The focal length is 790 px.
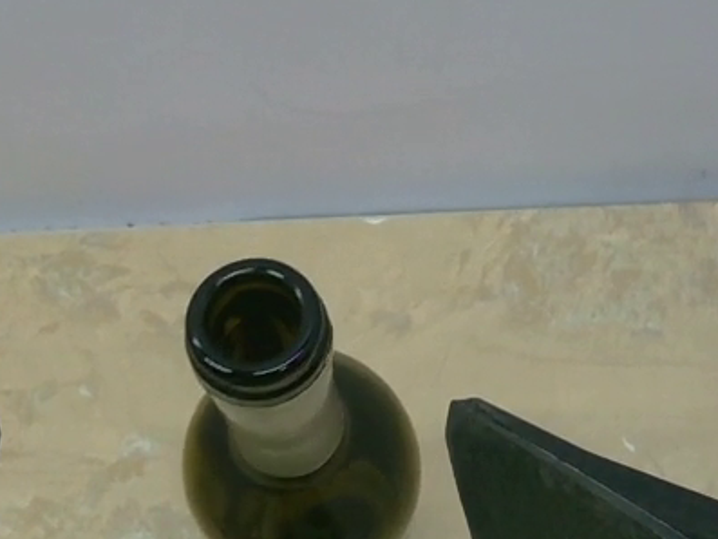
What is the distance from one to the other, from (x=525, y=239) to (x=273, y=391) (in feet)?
1.184

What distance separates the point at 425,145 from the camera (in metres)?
0.455

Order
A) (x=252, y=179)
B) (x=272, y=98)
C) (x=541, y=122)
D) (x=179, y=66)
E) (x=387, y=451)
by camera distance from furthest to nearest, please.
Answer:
1. (x=252, y=179)
2. (x=541, y=122)
3. (x=272, y=98)
4. (x=179, y=66)
5. (x=387, y=451)

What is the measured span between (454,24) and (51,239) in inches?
11.40

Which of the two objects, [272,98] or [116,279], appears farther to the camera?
[116,279]

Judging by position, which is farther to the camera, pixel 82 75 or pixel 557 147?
pixel 557 147

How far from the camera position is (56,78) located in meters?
0.391

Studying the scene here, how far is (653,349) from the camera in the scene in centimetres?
45.8

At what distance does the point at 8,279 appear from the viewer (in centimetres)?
48.0

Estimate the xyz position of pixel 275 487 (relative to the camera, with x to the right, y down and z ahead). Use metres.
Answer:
(-0.023, 0.058, 0.214)

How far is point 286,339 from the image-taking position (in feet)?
0.508

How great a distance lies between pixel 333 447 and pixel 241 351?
6.3cm

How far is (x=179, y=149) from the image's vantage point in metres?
0.447

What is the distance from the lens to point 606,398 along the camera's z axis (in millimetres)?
445

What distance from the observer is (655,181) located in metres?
0.494

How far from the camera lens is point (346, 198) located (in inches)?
19.40

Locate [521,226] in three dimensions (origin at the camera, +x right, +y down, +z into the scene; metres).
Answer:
(0.095, -0.026, 0.494)

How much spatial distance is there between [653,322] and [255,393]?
36.3 cm

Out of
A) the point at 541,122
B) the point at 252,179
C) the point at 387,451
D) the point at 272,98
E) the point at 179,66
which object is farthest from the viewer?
the point at 252,179

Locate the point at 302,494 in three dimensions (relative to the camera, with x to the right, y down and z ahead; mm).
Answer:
(-16, 60, 216)

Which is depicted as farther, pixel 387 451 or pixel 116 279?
pixel 116 279

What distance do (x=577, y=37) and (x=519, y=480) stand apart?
1.043 ft

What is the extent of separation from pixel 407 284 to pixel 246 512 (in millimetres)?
266
